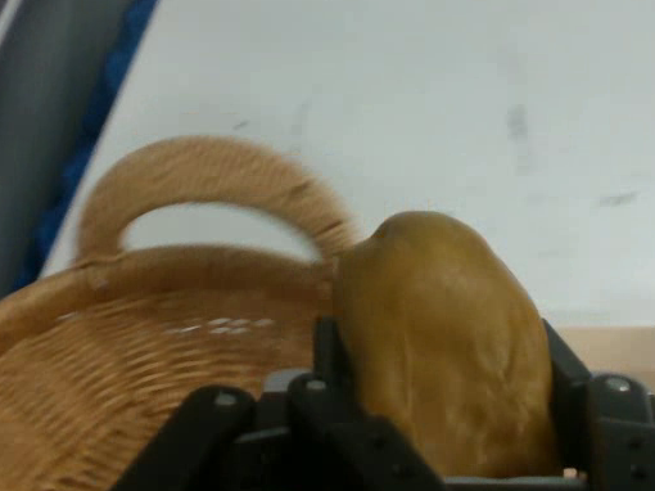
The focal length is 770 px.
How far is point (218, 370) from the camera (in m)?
0.33
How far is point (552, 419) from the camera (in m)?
0.15
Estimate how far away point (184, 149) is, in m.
0.26
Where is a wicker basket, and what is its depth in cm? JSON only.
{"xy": [32, 409], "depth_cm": 31.8}
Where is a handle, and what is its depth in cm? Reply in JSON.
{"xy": [186, 169], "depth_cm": 25.6}
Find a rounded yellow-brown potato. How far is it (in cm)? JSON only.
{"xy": [443, 332], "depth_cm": 14.9}
